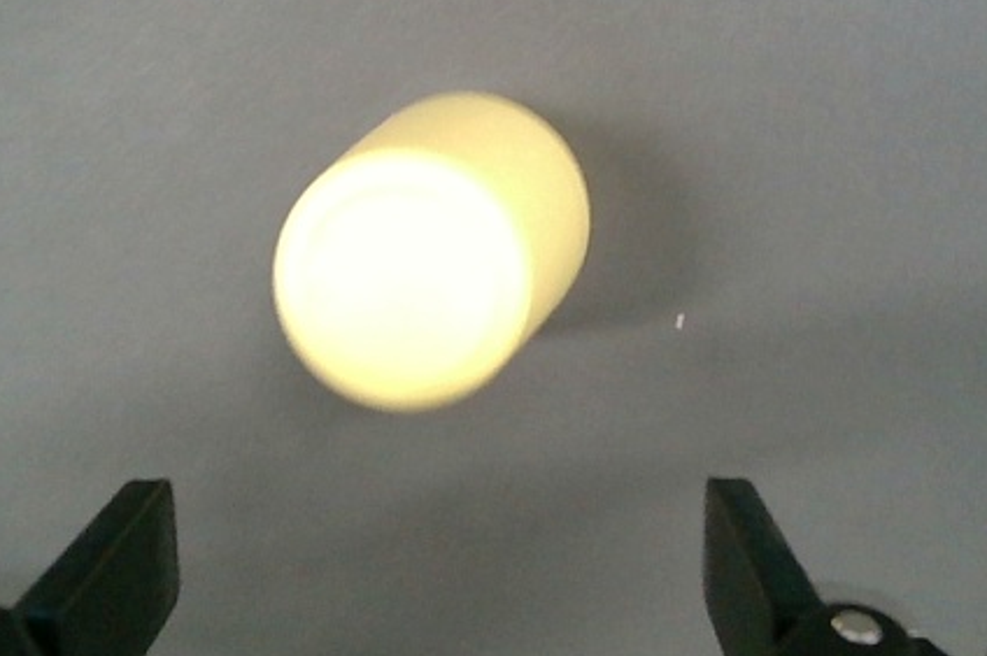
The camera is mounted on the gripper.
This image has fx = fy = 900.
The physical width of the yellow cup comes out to 0.055 metres.
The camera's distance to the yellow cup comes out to 0.185 metres.
